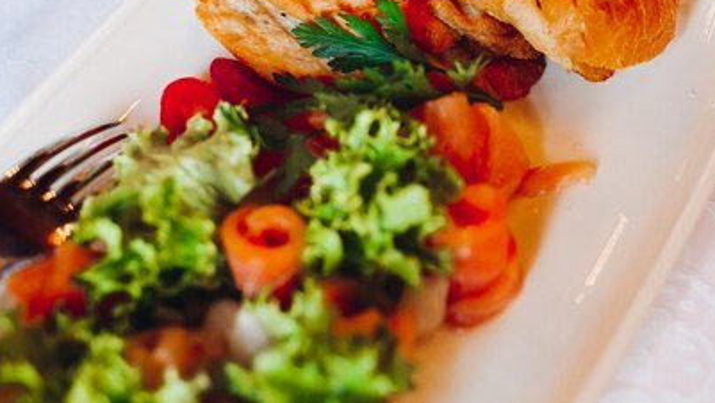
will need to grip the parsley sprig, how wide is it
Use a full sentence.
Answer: The width of the parsley sprig is 4 cm.
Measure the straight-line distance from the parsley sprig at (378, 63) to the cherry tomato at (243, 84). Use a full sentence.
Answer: The vector from the parsley sprig at (378, 63) to the cherry tomato at (243, 84) has a length of 5 cm.
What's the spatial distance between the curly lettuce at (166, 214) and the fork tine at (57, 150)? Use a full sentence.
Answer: The distance from the curly lettuce at (166, 214) to the fork tine at (57, 150) is 7 cm.
